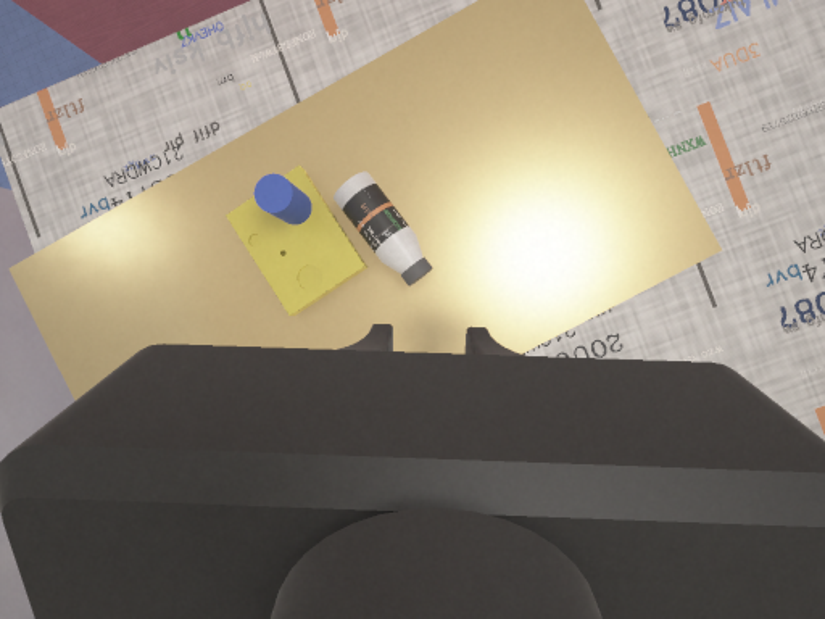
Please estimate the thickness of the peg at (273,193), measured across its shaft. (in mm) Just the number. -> 34
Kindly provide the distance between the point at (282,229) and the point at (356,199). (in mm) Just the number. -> 87
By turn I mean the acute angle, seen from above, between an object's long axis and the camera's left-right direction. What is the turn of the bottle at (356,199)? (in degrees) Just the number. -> 53
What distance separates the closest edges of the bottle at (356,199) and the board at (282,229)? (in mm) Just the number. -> 10
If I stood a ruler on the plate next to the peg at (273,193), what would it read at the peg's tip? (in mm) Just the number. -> 63
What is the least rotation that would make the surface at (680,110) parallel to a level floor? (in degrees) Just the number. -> 0
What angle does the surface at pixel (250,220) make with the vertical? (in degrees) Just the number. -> 90
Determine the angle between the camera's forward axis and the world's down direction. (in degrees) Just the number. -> 4
